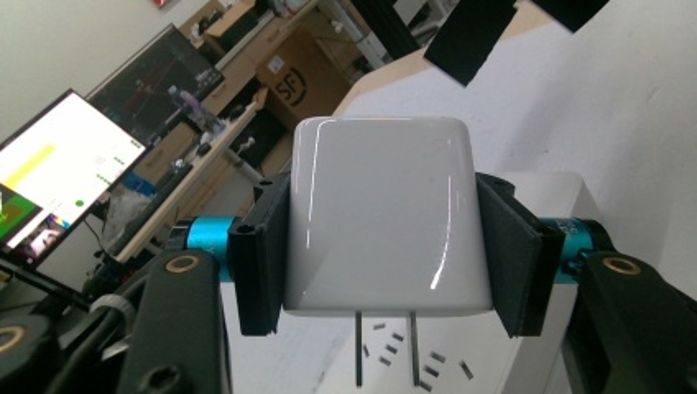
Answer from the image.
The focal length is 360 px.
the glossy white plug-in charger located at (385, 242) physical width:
4.0cm
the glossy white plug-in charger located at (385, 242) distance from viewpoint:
7.3cm
